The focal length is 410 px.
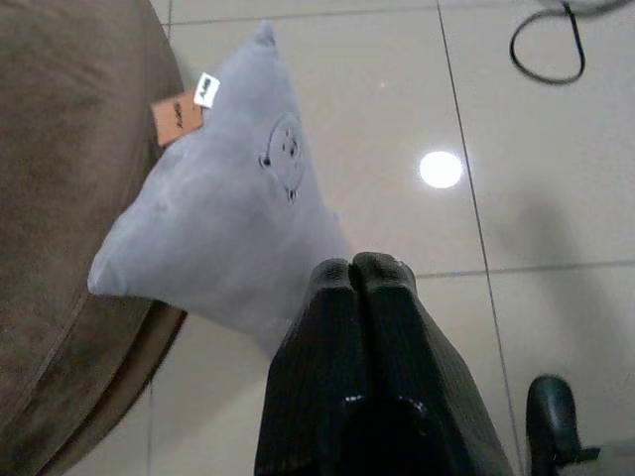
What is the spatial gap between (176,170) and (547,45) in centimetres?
77.2

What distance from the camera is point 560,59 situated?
75.9 cm

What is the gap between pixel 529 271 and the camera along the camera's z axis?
2.229 ft

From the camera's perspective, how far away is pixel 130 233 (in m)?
0.31

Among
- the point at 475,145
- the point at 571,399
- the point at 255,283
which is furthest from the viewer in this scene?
the point at 475,145

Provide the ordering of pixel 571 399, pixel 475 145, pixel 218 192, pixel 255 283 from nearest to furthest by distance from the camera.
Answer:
1. pixel 218 192
2. pixel 255 283
3. pixel 571 399
4. pixel 475 145

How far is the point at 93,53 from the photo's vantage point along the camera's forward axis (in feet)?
1.19

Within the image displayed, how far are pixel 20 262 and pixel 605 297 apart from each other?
0.80 meters

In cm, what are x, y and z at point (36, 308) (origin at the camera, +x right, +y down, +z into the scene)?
(-23.9, 6.0, 33.6)

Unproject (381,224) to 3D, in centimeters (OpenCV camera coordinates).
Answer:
(10.4, -2.2, 69.6)

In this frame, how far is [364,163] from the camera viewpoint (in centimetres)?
72.2

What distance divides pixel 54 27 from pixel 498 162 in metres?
0.67

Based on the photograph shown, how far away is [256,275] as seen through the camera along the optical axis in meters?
0.40

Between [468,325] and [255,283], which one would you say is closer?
[255,283]

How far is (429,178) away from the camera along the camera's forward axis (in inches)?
28.16

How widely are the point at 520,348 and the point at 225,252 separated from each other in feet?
1.75

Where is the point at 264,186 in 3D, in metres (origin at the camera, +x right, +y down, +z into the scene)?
(-0.051, -0.045, 0.361)

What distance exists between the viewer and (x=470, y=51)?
0.77m

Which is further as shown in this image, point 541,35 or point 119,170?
point 541,35

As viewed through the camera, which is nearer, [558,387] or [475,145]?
[558,387]

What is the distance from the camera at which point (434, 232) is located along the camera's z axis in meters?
0.69

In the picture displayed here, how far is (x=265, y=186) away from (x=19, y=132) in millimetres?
204

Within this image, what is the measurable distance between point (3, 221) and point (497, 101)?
760mm
